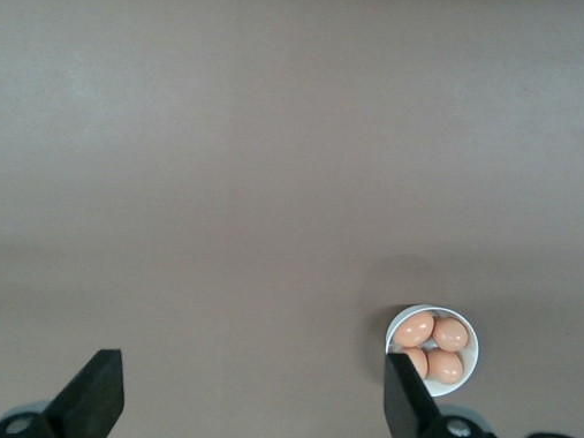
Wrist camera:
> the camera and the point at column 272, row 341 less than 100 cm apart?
Yep
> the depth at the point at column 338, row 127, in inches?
Close to 22.5 in.
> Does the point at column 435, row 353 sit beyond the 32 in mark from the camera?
Nope
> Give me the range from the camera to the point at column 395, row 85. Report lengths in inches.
Looks like 22.3 in.
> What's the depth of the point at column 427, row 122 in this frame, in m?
Looks like 0.574 m.
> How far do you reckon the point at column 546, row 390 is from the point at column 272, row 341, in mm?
Around 390 mm, point to point.
